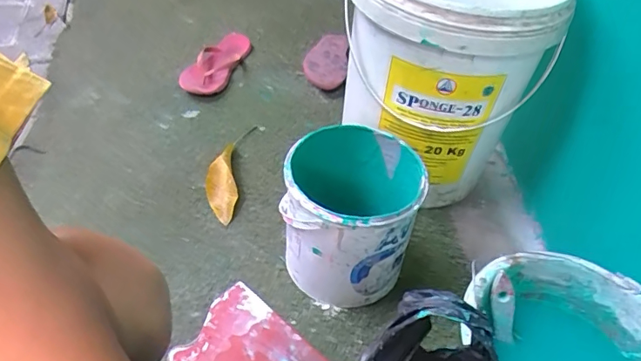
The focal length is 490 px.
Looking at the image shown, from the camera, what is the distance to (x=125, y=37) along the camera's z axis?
1196 millimetres

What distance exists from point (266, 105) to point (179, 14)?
1.515 ft

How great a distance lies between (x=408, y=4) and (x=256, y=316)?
455mm

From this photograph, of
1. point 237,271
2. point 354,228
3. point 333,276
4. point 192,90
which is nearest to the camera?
point 354,228

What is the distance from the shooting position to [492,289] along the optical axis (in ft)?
1.830

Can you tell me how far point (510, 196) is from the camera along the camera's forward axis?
0.885 meters

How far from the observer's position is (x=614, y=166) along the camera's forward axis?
90.5cm

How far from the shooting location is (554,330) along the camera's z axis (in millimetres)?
611

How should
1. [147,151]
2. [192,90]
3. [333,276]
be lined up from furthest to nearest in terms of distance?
[192,90]
[147,151]
[333,276]

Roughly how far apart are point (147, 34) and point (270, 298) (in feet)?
2.671

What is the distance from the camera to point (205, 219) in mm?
802

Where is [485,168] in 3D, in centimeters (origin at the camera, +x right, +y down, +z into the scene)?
(31.5, -2.2, 93.8)

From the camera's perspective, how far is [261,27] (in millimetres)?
1272

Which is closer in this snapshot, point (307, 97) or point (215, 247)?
point (215, 247)

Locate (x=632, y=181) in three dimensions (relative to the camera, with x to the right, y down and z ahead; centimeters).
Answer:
(58.0, 0.2, 91.3)

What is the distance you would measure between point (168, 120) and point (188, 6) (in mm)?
497

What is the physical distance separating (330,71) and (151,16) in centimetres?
54.3

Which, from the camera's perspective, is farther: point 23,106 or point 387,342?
point 387,342

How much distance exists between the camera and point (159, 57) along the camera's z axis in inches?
44.66

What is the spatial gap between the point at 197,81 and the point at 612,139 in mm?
805

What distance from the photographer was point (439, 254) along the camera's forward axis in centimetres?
78.8

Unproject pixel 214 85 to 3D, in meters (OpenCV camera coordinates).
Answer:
(-0.223, -0.201, 1.036)

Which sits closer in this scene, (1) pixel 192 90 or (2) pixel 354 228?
(2) pixel 354 228
